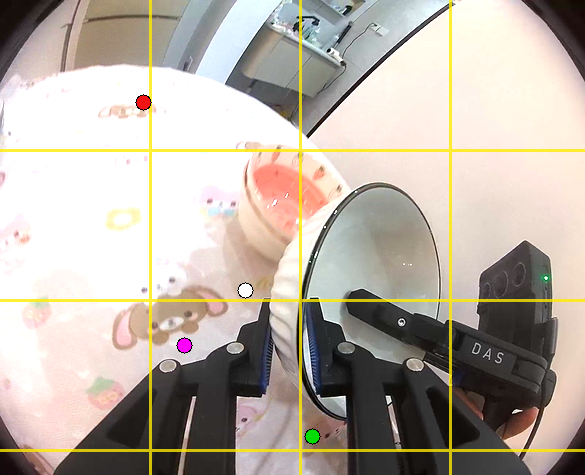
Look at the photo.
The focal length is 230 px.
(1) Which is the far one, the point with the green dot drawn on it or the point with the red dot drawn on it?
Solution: The point with the red dot drawn on it.
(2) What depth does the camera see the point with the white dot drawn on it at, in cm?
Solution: 20 centimeters.
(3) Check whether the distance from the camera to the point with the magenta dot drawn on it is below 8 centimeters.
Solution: No.
